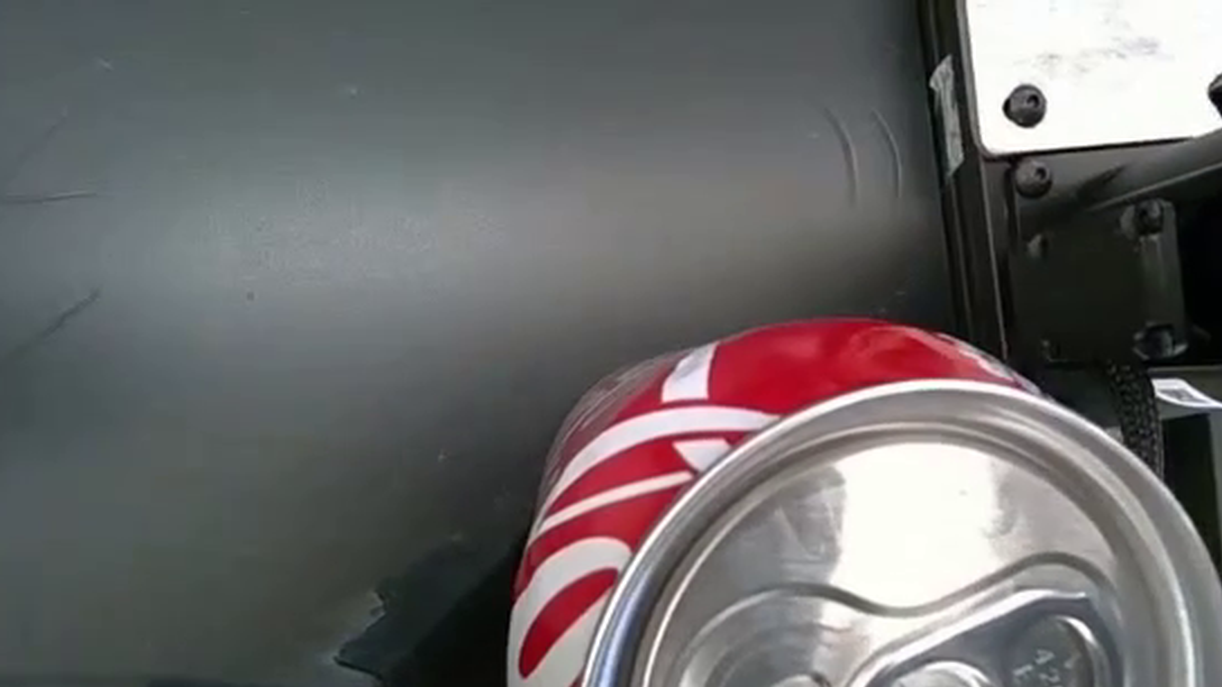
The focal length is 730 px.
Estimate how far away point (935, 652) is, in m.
0.062
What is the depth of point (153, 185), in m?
0.154
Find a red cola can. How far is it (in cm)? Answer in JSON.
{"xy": [872, 598], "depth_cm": 6.2}
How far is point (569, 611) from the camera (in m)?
0.066
